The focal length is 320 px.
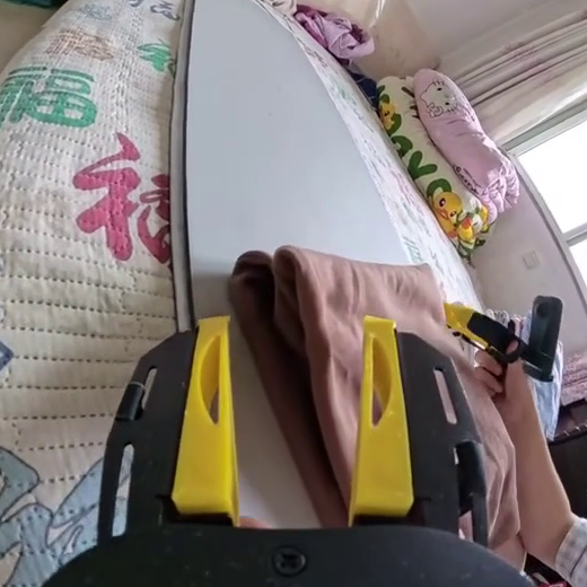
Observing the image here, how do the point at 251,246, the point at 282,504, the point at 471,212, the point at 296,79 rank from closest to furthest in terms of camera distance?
1. the point at 282,504
2. the point at 251,246
3. the point at 296,79
4. the point at 471,212

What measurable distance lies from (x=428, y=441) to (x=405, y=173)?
1.462 metres

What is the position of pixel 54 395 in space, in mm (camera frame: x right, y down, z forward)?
(-115, 47, 121)

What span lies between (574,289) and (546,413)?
41.46 inches

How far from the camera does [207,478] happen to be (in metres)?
0.063

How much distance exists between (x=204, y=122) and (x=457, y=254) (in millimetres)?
1622

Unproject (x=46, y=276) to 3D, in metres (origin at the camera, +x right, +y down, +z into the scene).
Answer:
(-0.134, -0.011, 0.141)

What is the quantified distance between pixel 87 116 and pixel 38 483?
10.16 inches

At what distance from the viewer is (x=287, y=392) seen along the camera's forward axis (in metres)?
0.200

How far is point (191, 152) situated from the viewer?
0.258m

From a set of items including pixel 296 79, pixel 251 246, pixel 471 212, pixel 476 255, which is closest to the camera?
pixel 251 246

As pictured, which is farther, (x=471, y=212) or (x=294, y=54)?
(x=471, y=212)

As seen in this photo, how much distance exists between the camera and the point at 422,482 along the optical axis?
2.39 inches

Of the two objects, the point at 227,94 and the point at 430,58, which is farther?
the point at 430,58

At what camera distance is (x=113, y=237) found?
0.601ft

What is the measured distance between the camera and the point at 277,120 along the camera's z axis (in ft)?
1.448

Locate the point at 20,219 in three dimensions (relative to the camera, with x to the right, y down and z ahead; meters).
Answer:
(-0.157, -0.045, 0.140)

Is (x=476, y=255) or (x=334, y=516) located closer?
(x=334, y=516)

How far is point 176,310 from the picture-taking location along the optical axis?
19.8cm

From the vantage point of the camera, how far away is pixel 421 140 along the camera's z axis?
147.0 centimetres

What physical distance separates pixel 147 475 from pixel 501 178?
1731 mm

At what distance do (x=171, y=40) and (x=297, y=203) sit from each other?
13.03 inches

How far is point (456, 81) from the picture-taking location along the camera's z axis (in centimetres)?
187.9
